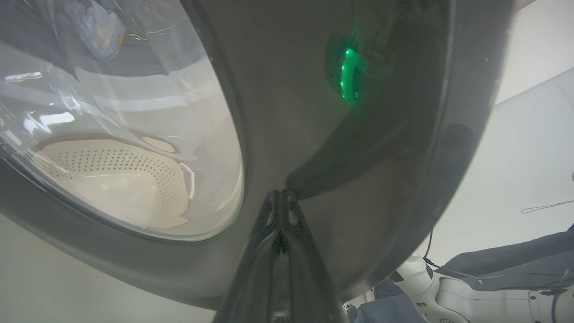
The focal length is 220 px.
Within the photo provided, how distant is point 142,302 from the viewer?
0.497 metres

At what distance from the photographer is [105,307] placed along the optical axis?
1.480 feet
